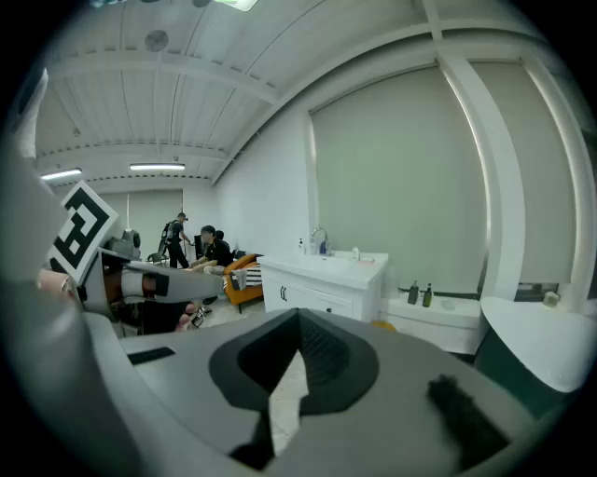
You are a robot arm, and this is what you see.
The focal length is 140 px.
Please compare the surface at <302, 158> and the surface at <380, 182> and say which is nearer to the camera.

The surface at <380, 182>

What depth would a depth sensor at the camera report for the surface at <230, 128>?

1.97 m

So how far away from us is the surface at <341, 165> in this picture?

1.31 m

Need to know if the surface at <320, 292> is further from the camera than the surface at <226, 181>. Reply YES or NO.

NO

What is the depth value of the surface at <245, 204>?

2.51 m

